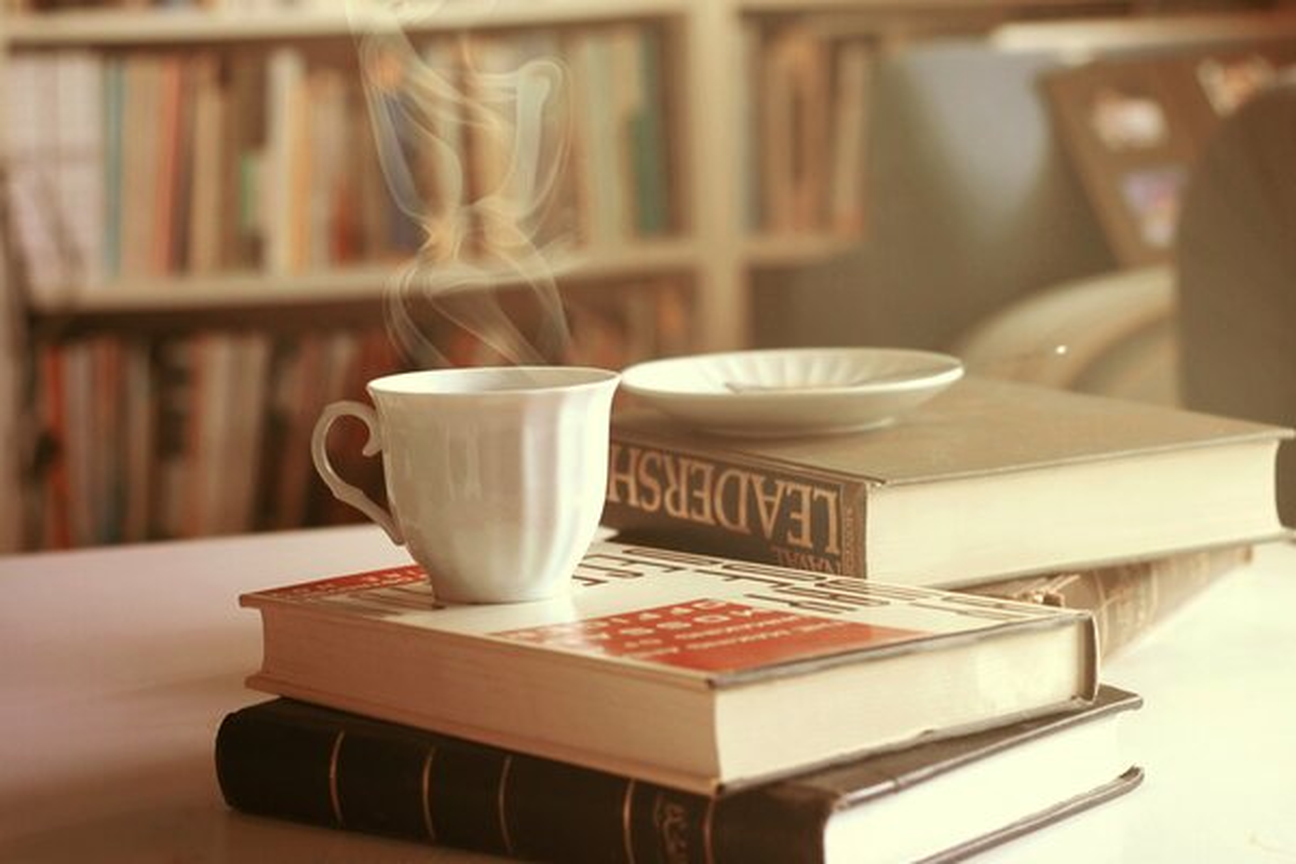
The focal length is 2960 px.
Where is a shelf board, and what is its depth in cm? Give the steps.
Position in the image: (338, 286)
Endpoints: (33, 305), (694, 260)
Apparent span = sqrt((694 - 33)^2 + (305 - 260)^2) = 663 px
Real span: about 69.8 cm
Distance = focal length * real span / apparent span = 2960 * 69.8 / 663 = 311.6 cm
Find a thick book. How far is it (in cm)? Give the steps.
Position in the image: (675, 666)
Endpoints: (266, 653), (1096, 672)
Apparent span = sqrt((1096 - 266)^2 + (672 - 653)^2) = 830 px
Real span: about 25.6 cm
Distance = focal length * real span / apparent span = 2960 * 25.6 / 830 = 91.3 cm
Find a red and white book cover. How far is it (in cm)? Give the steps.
Position in the image: (675, 614)
Endpoints: (240, 601), (1070, 614)
Apparent span = sqrt((1070 - 240)^2 + (614 - 601)^2) = 830 px
Real span: about 26.3 cm
Distance = focal length * real span / apparent span = 2960 * 26.3 / 830 = 93.8 cm
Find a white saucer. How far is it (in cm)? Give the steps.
Position in the image: (791, 387)
Endpoints: (623, 387), (960, 374)
Apparent span = sqrt((960 - 623)^2 + (387 - 374)^2) = 337 px
Real span: about 13.2 cm
Distance = focal length * real span / apparent span = 2960 * 13.2 / 337 = 115.9 cm
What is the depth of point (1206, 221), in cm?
179.5
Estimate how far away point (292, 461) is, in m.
3.176
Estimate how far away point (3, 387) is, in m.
3.038
